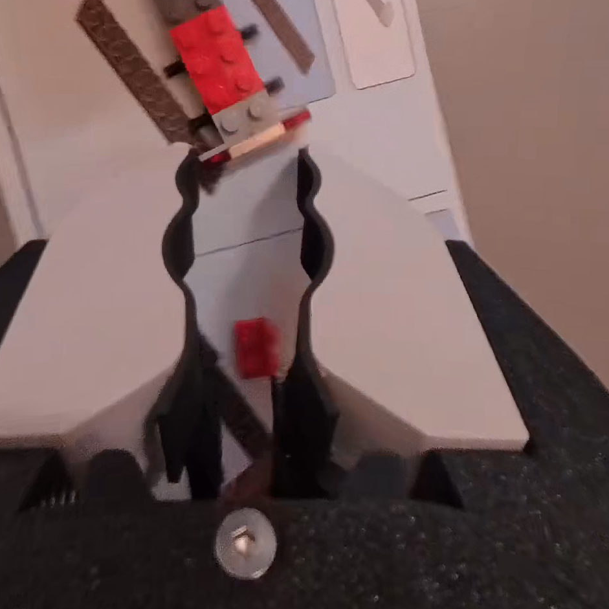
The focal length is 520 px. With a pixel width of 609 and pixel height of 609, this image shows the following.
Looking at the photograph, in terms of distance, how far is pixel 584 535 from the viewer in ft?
0.213

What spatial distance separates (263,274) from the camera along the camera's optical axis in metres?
0.152

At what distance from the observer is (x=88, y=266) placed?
8.5 centimetres

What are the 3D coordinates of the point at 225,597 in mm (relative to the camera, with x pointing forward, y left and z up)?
(54, 8, -25)

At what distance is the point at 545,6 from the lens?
143 millimetres

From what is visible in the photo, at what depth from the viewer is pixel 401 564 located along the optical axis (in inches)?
2.25

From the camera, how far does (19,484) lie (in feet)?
0.202

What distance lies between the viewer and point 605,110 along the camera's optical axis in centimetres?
15.3

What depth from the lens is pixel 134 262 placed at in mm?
87

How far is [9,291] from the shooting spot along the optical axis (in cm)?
8.1
